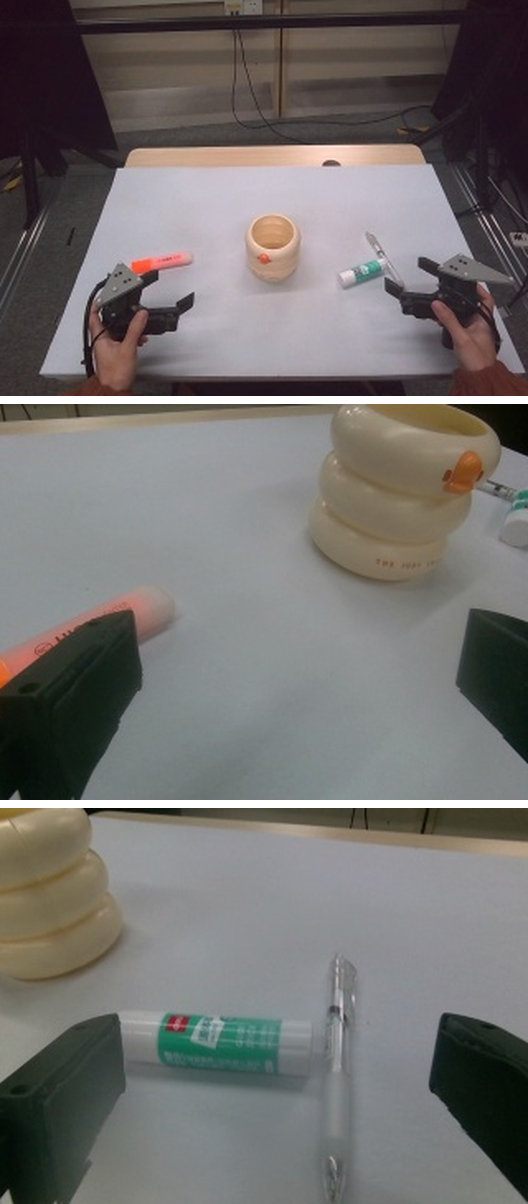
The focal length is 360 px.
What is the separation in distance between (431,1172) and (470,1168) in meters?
0.014

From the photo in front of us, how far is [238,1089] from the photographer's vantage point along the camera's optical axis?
0.547 ft

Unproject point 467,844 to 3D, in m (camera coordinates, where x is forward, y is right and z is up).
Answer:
(0.407, 0.225, 0.178)

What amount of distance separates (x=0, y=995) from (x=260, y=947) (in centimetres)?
18.0

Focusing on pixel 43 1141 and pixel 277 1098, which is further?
pixel 277 1098

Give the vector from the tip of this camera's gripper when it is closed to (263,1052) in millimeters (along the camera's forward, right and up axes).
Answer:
(46, -3, -12)

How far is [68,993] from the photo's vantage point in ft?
0.747

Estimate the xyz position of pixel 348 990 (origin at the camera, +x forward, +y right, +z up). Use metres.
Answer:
(0.211, 0.049, 0.009)

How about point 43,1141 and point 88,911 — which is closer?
point 43,1141

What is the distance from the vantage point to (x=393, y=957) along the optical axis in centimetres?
23.2

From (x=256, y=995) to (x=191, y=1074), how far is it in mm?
64

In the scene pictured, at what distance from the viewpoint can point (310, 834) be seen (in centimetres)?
46.8

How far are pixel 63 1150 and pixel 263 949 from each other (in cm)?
20.0

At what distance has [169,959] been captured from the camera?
0.814ft

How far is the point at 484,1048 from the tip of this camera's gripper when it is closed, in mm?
56

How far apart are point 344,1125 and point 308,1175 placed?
0.025 metres

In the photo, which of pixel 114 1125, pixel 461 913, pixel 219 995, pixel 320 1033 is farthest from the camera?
pixel 461 913

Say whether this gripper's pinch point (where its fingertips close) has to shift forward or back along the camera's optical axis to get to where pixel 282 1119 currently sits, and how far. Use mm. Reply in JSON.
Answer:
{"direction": "forward", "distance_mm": 42}

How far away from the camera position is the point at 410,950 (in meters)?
0.236

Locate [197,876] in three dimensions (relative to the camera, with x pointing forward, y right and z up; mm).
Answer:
(348, -66, 127)

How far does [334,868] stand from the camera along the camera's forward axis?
0.339 meters

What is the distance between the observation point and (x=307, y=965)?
232mm

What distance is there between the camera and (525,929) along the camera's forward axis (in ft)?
0.804

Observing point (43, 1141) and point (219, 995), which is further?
point (219, 995)

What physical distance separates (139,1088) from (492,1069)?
14.5 centimetres

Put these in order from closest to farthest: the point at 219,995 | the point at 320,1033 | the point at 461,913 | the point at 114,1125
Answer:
1. the point at 114,1125
2. the point at 320,1033
3. the point at 219,995
4. the point at 461,913

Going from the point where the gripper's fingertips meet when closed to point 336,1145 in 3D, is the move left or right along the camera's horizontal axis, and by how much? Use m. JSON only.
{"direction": "right", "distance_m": 0.025}
